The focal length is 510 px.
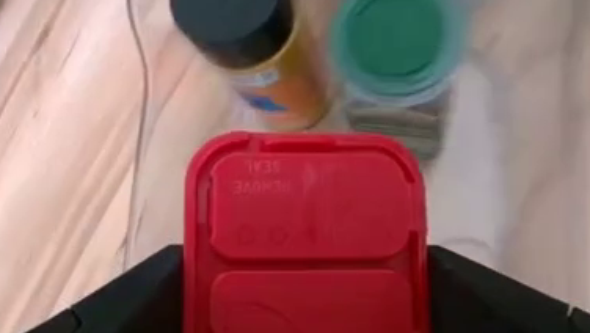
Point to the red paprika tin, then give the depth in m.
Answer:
[305,289], 0.094 m

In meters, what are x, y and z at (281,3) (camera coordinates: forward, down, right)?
(0.182, -0.057, -0.005)

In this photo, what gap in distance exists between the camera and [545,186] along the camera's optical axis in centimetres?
25.4

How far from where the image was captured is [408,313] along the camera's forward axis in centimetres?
9.5

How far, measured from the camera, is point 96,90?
0.322 meters

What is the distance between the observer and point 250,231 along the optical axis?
0.096 metres

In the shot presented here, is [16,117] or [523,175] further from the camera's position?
[16,117]

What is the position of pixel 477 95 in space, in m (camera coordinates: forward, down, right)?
(0.270, -0.037, 0.094)

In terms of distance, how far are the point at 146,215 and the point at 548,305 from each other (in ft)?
0.833

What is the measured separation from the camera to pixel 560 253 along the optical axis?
0.247m

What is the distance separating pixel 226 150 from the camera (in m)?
0.100

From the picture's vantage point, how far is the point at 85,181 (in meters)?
0.311

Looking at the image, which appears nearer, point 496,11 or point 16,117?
point 496,11

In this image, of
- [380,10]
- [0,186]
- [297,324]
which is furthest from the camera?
[0,186]

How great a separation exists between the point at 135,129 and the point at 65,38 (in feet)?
0.292

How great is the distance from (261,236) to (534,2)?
24.0cm

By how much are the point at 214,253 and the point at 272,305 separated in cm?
1.5

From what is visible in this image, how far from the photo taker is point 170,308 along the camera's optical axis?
3.50 inches
